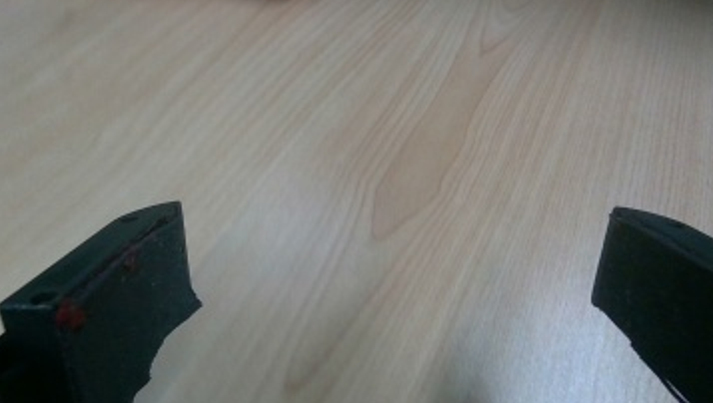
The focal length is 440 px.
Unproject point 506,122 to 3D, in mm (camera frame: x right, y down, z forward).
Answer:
(67, -35, 196)

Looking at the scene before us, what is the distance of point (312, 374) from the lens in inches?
5.11

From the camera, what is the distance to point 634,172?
0.586ft

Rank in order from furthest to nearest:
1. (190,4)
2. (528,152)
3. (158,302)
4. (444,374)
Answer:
(190,4) → (528,152) → (444,374) → (158,302)

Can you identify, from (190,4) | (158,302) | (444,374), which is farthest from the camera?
(190,4)

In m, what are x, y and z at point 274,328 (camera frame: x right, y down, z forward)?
(-0.026, 0.041, 0.138)

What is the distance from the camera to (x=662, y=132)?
0.633 feet

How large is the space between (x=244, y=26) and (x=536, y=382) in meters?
0.22

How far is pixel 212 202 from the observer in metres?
0.17

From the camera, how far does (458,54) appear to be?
22.6 centimetres

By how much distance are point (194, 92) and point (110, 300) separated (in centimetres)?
16.1

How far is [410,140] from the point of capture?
18.9cm

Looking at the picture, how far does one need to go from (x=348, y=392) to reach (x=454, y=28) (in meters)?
0.20

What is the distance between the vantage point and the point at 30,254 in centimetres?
15.4

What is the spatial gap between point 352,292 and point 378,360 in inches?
0.94

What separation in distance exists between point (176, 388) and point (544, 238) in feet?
0.44

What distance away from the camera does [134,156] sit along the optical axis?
182 millimetres

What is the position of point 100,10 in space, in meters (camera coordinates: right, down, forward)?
(-0.148, -0.111, 0.250)

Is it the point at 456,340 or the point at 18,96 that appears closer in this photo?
the point at 456,340

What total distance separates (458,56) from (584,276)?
0.13 m

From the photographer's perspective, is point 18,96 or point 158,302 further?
point 18,96

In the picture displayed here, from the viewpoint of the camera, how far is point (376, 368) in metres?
0.13

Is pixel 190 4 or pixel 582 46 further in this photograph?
pixel 190 4
